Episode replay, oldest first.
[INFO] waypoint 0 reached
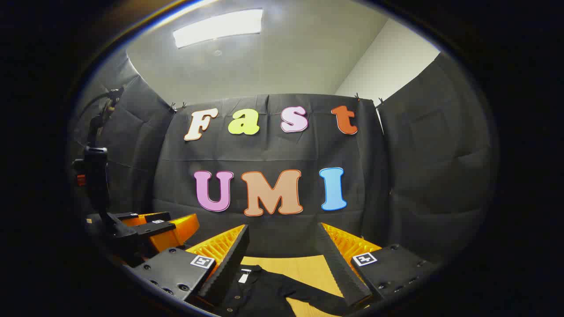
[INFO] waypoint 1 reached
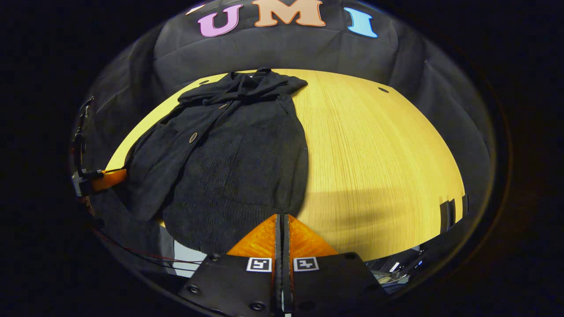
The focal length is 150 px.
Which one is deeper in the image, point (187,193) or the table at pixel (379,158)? the table at pixel (379,158)
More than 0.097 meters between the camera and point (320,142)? yes
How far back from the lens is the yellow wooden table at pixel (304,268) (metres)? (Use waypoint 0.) 0.617 meters
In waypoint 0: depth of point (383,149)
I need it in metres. 0.861 meters
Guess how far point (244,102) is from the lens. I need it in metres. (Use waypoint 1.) 0.276 meters
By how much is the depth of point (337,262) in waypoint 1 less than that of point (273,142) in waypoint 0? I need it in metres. 0.865 meters
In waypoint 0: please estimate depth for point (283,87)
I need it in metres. 1.899 meters
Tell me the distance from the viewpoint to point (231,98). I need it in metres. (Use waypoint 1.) 0.269 meters
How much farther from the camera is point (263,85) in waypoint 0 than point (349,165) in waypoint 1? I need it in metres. 1.649 meters
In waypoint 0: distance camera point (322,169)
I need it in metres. 0.868 meters
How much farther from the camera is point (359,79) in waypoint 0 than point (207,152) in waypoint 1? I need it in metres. 1.076 meters
